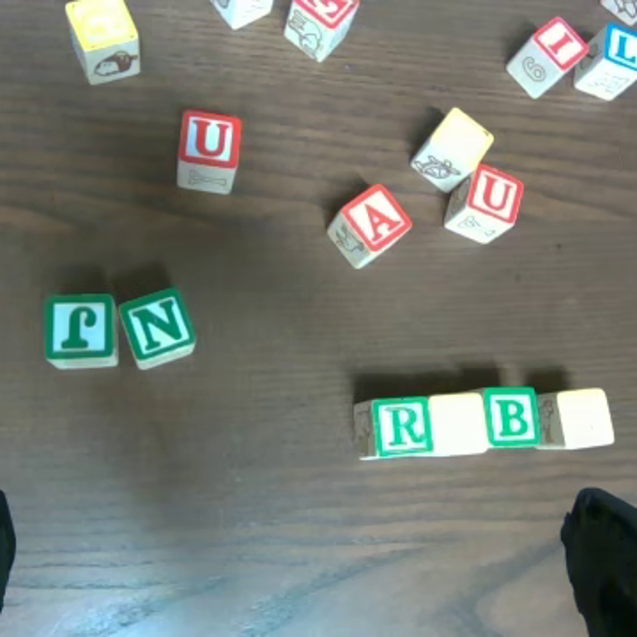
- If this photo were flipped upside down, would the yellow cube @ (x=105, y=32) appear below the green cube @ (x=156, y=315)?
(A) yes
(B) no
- A
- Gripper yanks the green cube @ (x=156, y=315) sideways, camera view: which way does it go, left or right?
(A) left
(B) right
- B
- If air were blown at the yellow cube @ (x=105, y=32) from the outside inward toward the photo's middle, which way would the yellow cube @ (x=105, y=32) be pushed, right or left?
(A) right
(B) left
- A
